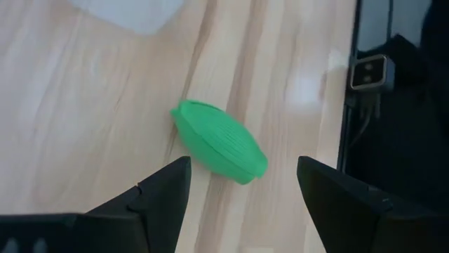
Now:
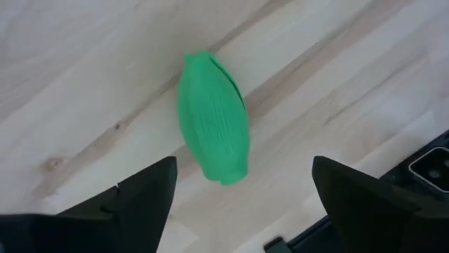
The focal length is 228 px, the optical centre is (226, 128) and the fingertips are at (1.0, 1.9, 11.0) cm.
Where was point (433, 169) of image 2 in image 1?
[364, 76]
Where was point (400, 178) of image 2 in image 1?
[355, 97]
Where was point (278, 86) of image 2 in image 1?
[239, 92]
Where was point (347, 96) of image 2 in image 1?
[282, 74]
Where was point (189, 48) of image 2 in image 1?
[168, 106]
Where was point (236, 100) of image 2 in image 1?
[225, 115]
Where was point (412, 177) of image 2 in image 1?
[359, 91]
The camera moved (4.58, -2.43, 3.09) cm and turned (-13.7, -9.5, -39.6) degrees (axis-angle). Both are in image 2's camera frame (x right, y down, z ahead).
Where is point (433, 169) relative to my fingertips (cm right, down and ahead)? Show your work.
Match in image 1: (364, 76)
Lens distortion: small
Corrected for the turn = (364, 76) rotated by (13.7, 9.5, 39.6) degrees = (447, 144)
Disparity in y = 144 - 169 = -25 px
Pixels from centre = 144 - 128 = 16 px
Depth = (focal length · move down - pixels from centre · move ahead) / disparity = (228 · (-2.43) - 16 · 3.09) / (-25) = (-554.04 - 49.44) / (-25) = -603.48 / (-25) = 24.1 cm
Right of the camera ≈ 22.2 cm
Down from the camera ≈ 4.4 cm
From the fingertips = (right, down, depth) - fingertips = (22.2, 4.4, 24.1) - (1.0, 1.9, 11.0) = (21.2, 2.5, 13.1) cm
Between the fingers? no
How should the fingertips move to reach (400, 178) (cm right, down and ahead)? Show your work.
Match in image 1: (355, 97)
Lens distortion: small
Corrected for the turn = (355, 97) rotated by (13.7, 9.5, 39.6) degrees = (418, 154)
Disparity in y = 154 - 178 = -24 px
Pixels from centre = 154 - 128 = 26 px
Depth = (focal length · move down - pixels from centre · move ahead) / disparity = (228 · (-2.43) - 26 · 3.09) / (-24) = (-554.04 - 80.34) / (-24) = -634.38 / (-24) = 26.4 cm
Right of the camera ≈ 20.5 cm
Down from the camera ≈ 5.8 cm
From the fingertips = (right, down, depth) - fingertips = (20.5, 5.8, 26.4) - (1.0, 1.9, 11.0) = (19.5, 3.9, 15.4) cm
Between the fingers? no
